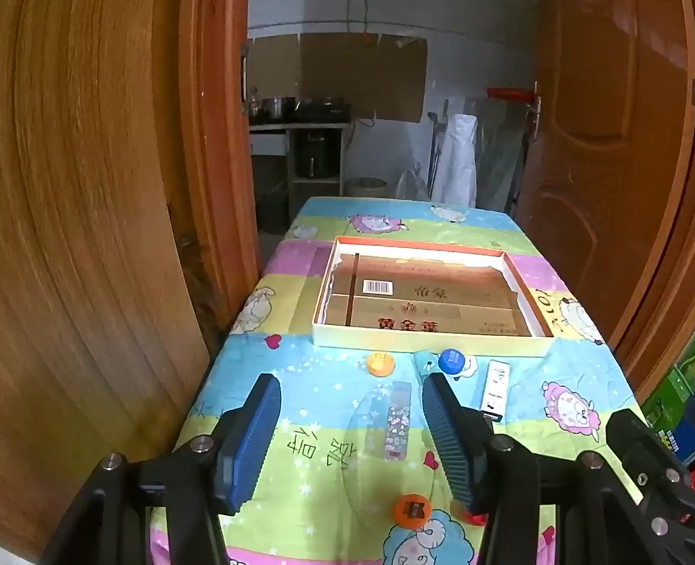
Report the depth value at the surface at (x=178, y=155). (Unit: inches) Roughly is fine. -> 12 inches
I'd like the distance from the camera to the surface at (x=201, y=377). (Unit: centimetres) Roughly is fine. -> 33 centimetres
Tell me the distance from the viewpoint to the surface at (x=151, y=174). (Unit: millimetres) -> 223 millimetres
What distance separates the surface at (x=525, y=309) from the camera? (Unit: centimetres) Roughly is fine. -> 42 centimetres
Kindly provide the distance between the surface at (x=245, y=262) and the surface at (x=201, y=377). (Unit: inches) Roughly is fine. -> 7 inches
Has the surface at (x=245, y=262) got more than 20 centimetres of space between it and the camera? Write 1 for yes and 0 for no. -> 1
